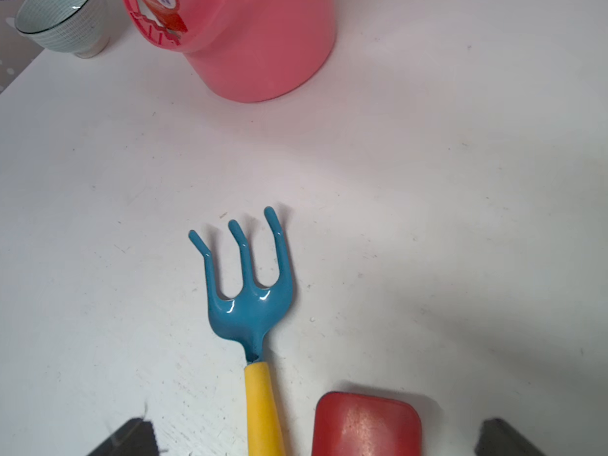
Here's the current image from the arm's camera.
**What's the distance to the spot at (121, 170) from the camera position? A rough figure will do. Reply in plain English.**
The distance between the lens and the spot at (121, 170) is 37 cm.

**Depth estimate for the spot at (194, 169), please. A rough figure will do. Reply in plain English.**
The spot at (194, 169) lies at roughly 34 cm from the camera.

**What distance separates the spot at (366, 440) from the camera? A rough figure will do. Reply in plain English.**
From the lens, the spot at (366, 440) is about 19 cm away.

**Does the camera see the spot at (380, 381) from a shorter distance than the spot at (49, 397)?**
yes

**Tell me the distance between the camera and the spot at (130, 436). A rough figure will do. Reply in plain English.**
The photo places the spot at (130, 436) at a depth of 8 cm.

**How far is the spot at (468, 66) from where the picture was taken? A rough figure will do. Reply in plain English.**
The distance from the camera to the spot at (468, 66) comes out to 31 cm.

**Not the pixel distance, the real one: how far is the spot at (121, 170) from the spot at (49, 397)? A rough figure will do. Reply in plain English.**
As the crow flies, the spot at (121, 170) to the spot at (49, 397) is 21 cm.

